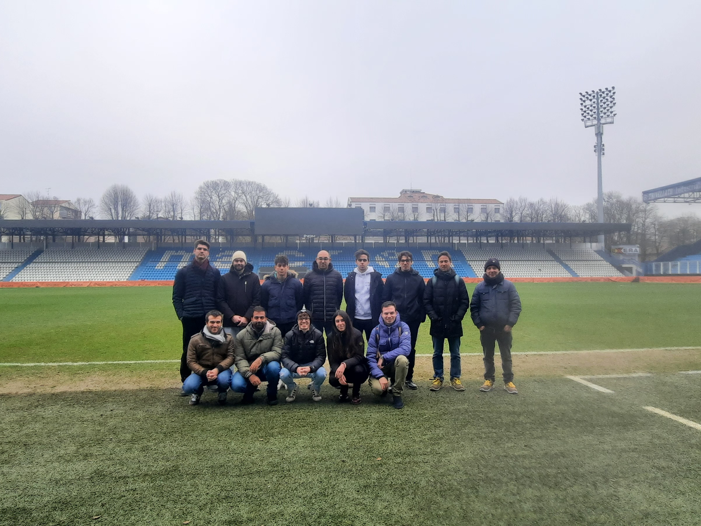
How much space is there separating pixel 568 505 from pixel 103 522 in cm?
282

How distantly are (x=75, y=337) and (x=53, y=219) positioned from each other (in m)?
46.0

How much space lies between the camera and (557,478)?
3.53 m

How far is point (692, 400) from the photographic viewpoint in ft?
18.4

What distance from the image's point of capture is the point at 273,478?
3.55 metres

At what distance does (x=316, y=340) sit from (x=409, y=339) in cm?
112

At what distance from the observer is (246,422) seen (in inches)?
195

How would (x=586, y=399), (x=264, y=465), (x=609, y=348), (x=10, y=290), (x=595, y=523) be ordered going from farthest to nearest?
(x=10, y=290) → (x=609, y=348) → (x=586, y=399) → (x=264, y=465) → (x=595, y=523)

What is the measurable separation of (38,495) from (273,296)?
3.52 m

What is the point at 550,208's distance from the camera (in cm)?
7127

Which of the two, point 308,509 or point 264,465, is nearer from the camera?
point 308,509

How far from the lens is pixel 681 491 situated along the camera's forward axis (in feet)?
10.9

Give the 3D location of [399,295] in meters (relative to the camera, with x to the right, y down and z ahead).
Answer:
(0.65, 0.43, 6.59)

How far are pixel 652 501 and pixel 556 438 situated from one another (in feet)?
4.00

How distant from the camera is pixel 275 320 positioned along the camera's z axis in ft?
21.1

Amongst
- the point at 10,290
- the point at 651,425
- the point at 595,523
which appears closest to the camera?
the point at 595,523

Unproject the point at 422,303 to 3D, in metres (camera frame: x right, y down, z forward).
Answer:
(0.94, 0.53, 6.58)

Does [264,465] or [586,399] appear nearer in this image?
[264,465]

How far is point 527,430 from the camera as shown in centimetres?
459

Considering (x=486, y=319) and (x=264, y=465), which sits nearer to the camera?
(x=264, y=465)

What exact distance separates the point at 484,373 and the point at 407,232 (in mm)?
44450

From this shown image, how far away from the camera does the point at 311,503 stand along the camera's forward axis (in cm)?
315

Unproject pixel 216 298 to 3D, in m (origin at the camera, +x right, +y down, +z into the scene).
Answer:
(-1.71, 0.46, 6.44)
